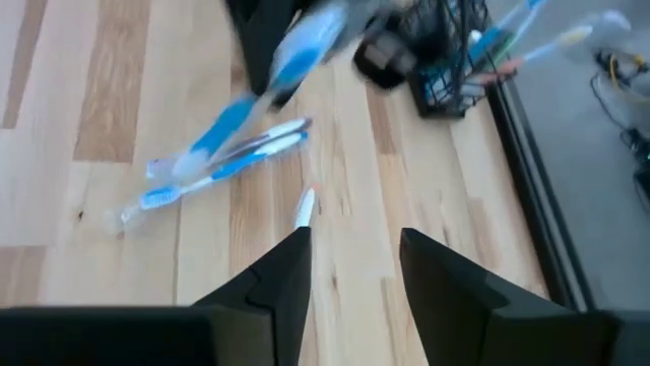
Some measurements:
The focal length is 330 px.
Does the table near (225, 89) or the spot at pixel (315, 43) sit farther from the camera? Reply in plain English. Of the table near (225, 89) and the spot at pixel (315, 43), the camera is farther from the table near (225, 89).
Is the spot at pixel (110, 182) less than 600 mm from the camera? Yes.
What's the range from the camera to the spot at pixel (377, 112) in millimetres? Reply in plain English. The spot at pixel (377, 112) appears at a camera distance of 435 mm.
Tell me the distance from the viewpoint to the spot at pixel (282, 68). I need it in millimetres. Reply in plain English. From the lens, the spot at pixel (282, 68) is about 117 mm away.
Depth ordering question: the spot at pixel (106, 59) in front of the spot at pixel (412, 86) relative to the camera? Yes.
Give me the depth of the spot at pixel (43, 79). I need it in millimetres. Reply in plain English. The camera sees the spot at pixel (43, 79) at a depth of 301 mm.
